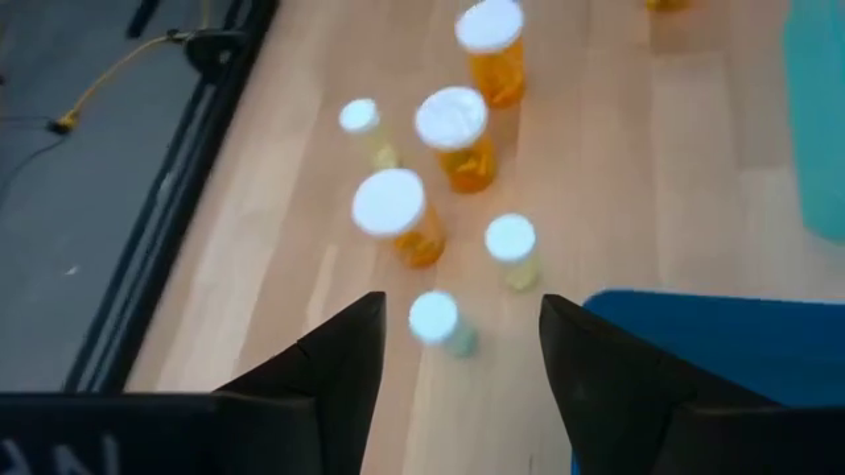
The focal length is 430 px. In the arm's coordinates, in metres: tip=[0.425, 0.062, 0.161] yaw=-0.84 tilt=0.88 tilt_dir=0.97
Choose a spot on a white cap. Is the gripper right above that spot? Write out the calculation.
White cap: pixel (453, 110)
Spot straight below the gripper: (523, 401)
Offset right in the picture ≈ -0.019 m
Offset up in the picture ≈ 0.160 m
Picture right, in the arm's axes = (cos(yaw), sin(yaw)) = (cos(-0.84), sin(-0.84)) = (0.667, -0.745)
Picture up, in the arm's axes = (-sin(yaw), cos(yaw)) = (0.745, 0.667)
Move = offset right × picture right + offset up × picture up = -0.019 × (0.667, -0.745) + 0.160 × (0.745, 0.667) = (0.107, 0.121) m
Goal = tip + move = (0.425, 0.062) + (0.107, 0.121) = (0.532, 0.183) m
Length of the move = √(0.107² + 0.121²) = 0.162 m
Lined up (within 0.02 m)? 0.162 ≥ 0.02, so no
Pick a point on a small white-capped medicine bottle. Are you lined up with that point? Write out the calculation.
Small white-capped medicine bottle: pixel (441, 329)
Spot straight below the gripper: (523, 401)
Offset right in the picture ≈ -0.032 m
Offset up in the picture ≈ 0.027 m
Picture right, in the arm's axes = (cos(yaw), sin(yaw)) = (cos(-0.84), sin(-0.84)) = (0.667, -0.745)
Picture up, in the arm's axes = (-sin(yaw), cos(yaw)) = (0.745, 0.667)
Move = offset right × picture right + offset up × picture up = -0.032 × (0.667, -0.745) + 0.027 × (0.745, 0.667) = (-0.001, 0.042) m
Goal = tip + move = (0.425, 0.062) + (-0.001, 0.042) = (0.424, 0.104) m
Length of the move = √((-0.001)² + 0.042²) = 0.042 m
Lined up (within 0.02 m)? 0.042 ≥ 0.02, so no
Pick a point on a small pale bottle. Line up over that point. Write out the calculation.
Small pale bottle: pixel (508, 236)
Spot straight below the gripper: (523, 401)
Offset right in the picture ≈ 0.007 m, after correcting for the viewing angle (in raw pixels, the point is left of the landing spot)
Offset up in the picture ≈ 0.070 m
Picture right, in the arm's axes = (cos(yaw), sin(yaw)) = (cos(-0.84), sin(-0.84)) = (0.667, -0.745)
Picture up, in the arm's axes = (-sin(yaw), cos(yaw)) = (0.745, 0.667)
Move = offset right × picture right + offset up × picture up = 0.007 × (0.667, -0.745) + 0.070 × (0.745, 0.667) = (0.057, 0.041) m
Goal = tip + move = (0.425, 0.062) + (0.057, 0.041) = (0.482, 0.103) m
Length of the move = √(0.057² + 0.041²) = 0.070 m
Lined up already (within 0.02 m)? 0.070 ≥ 0.02, so no
